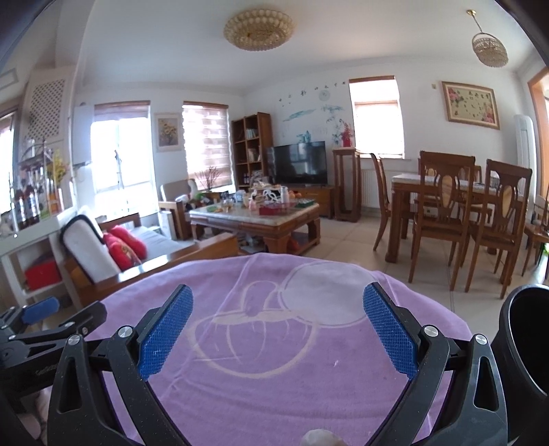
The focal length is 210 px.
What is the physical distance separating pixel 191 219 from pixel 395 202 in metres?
2.29

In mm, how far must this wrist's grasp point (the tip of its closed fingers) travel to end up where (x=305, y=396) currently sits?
114

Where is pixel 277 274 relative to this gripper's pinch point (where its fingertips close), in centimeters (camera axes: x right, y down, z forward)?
(0.3, 4.0, 23.1)

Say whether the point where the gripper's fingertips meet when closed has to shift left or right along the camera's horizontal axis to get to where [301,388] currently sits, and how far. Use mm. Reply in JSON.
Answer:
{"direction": "right", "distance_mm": 22}

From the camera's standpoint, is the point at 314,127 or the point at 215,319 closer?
the point at 215,319

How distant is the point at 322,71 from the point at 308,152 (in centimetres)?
168.4

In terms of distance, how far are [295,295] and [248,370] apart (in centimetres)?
14.0

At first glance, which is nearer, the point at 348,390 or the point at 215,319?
the point at 348,390

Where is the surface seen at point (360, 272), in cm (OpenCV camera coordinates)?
(13.8, 6.9, 32.1)

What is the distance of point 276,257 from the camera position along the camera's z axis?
1.351 ft

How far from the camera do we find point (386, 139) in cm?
291.4

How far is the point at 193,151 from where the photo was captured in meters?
3.66

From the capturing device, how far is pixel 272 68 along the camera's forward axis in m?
3.12

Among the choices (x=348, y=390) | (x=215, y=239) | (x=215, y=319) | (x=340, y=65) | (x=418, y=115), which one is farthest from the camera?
(x=340, y=65)

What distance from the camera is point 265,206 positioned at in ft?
6.78

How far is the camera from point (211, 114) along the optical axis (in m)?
3.83

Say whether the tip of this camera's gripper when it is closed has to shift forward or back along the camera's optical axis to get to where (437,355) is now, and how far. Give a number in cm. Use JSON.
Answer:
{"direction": "back", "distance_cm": 8.4}

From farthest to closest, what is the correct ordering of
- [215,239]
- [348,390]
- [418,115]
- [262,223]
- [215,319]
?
[418,115], [262,223], [215,239], [215,319], [348,390]

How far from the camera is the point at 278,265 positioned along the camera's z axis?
0.38 m

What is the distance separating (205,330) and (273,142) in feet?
14.38

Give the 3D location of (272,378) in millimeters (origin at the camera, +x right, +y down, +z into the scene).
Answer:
(-3, 142, 167)

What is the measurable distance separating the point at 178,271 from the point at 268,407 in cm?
32.3

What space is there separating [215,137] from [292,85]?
6.217 ft

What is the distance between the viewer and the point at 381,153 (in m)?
3.05

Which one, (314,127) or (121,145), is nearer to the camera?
(121,145)

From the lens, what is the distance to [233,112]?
13.790 ft

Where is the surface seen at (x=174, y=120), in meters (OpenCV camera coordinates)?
(-1.855, -2.015, 3.226)
